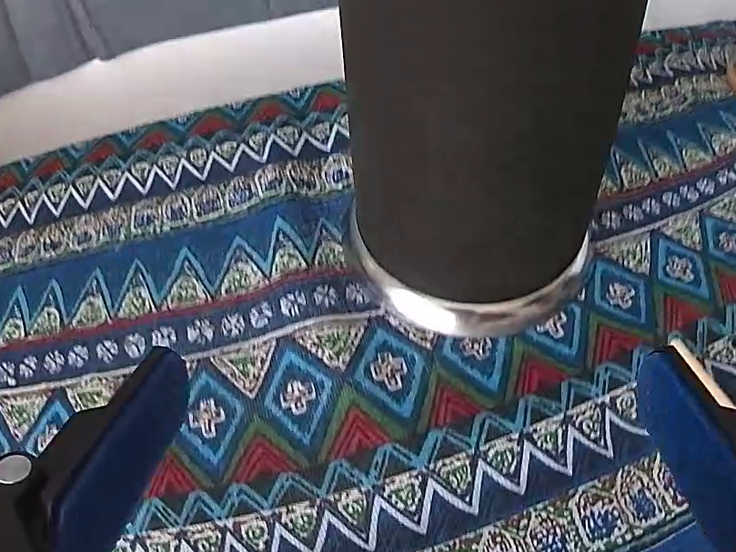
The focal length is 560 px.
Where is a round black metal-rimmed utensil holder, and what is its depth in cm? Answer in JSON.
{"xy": [490, 31], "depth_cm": 14.3}
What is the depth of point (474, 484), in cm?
17.9
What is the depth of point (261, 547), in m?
0.160
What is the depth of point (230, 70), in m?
0.440
